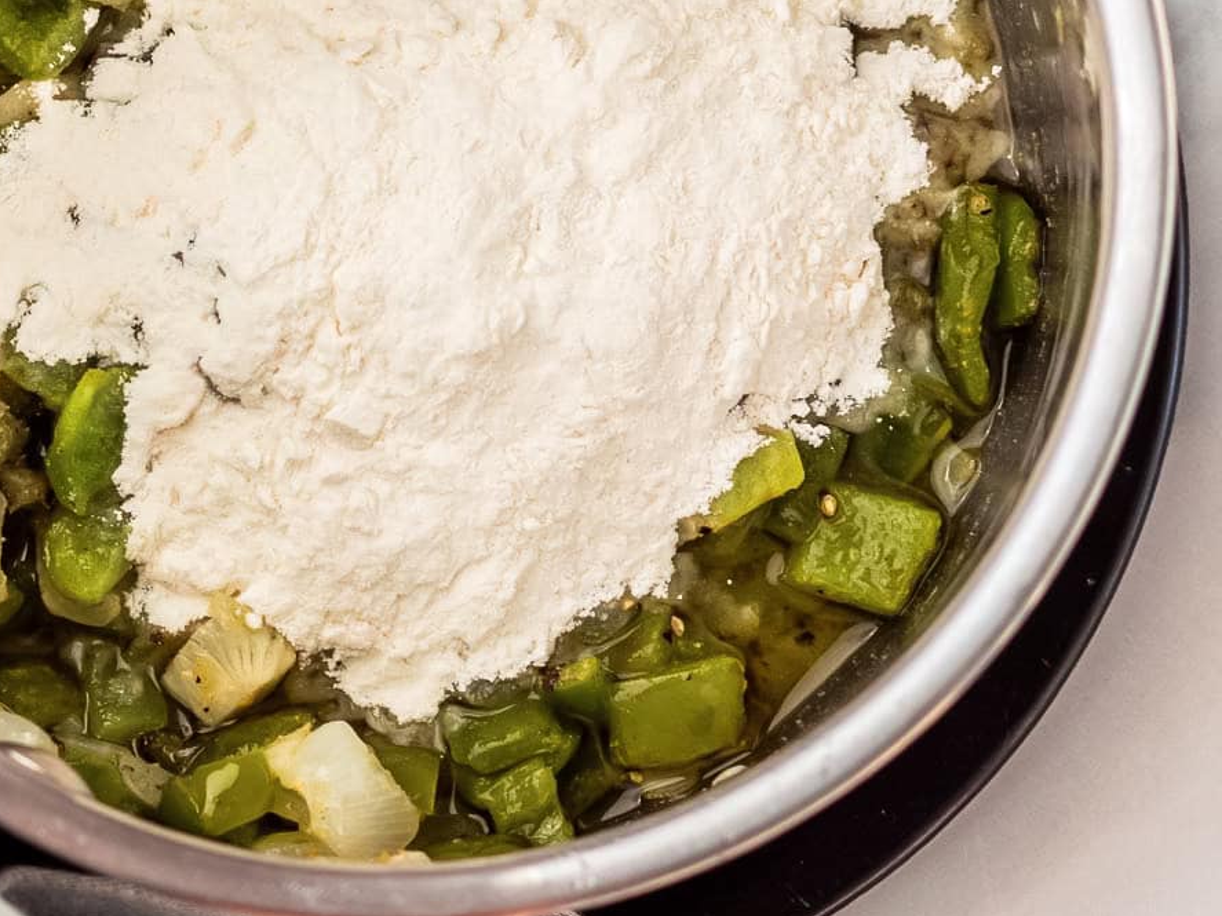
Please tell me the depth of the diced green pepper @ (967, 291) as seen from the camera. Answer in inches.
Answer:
16.1 inches.
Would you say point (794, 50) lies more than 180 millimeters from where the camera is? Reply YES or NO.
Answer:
YES.
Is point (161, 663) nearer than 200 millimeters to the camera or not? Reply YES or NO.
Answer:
NO.
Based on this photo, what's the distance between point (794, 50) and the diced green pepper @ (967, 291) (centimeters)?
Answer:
4.1 centimeters.
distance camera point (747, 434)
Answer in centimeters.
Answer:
40.3 centimeters.
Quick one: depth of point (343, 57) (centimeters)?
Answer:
39.8 centimeters.
